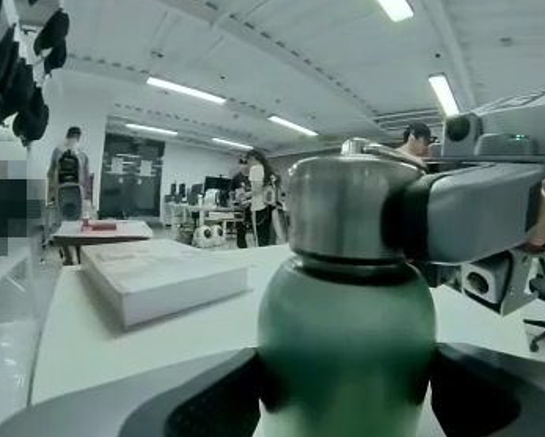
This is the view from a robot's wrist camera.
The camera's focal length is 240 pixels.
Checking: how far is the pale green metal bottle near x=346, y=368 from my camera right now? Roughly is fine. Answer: 7 centimeters
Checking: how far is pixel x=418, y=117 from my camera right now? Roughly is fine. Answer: 355 centimeters
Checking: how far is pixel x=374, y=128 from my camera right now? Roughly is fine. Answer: 439 centimeters
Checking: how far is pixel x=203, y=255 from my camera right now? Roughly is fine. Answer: 37 centimeters
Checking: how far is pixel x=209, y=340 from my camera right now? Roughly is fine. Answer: 20 centimeters
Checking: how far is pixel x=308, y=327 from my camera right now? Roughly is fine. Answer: 8 centimeters
